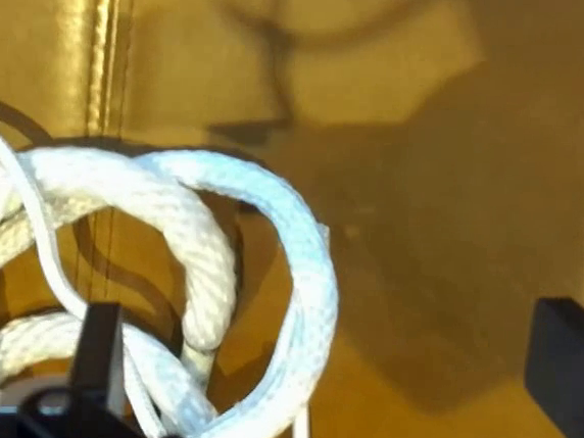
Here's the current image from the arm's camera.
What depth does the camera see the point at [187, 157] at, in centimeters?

Approximately 26.0 cm

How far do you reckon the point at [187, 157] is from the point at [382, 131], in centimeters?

Approximately 7.2 cm

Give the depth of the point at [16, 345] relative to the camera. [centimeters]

Approximately 27.0 cm

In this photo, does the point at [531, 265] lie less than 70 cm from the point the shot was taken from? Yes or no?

Yes

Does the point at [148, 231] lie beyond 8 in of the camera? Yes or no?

Yes

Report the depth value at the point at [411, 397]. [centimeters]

Approximately 31.2 cm

